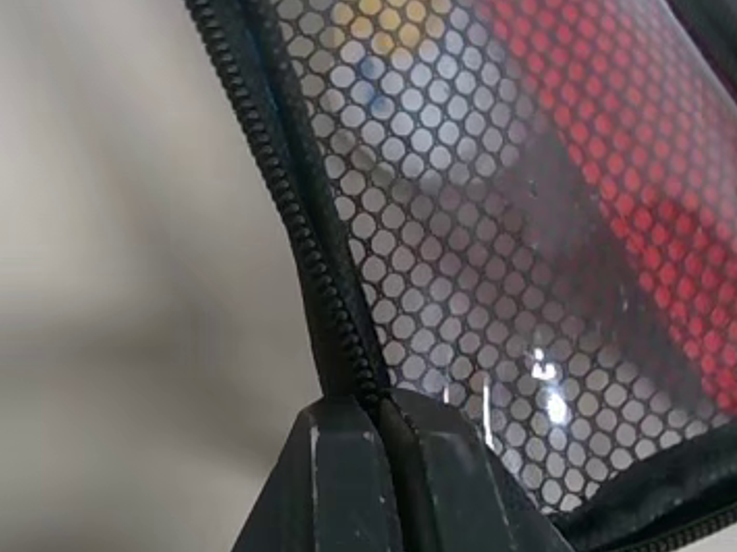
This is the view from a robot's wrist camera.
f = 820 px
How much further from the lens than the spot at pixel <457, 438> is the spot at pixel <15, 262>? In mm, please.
~41 mm

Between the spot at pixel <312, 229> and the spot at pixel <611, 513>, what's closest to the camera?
The spot at pixel <312, 229>

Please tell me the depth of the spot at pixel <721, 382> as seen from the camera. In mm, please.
~140 mm

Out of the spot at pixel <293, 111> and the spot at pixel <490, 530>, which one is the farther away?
The spot at pixel <293, 111>

